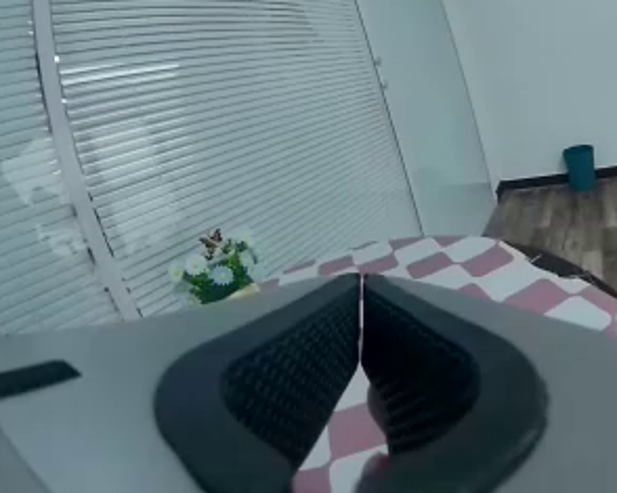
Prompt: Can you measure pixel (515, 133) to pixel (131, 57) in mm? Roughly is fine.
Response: 2307

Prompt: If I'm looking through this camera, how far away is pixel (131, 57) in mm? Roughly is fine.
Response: 576

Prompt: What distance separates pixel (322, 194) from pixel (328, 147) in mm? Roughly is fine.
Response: 151

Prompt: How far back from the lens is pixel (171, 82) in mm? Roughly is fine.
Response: 645

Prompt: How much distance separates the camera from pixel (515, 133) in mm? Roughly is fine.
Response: 1861

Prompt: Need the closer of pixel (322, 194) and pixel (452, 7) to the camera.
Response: pixel (322, 194)

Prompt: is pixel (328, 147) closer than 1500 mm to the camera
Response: yes

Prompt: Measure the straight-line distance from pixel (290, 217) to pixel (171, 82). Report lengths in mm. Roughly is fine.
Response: 466

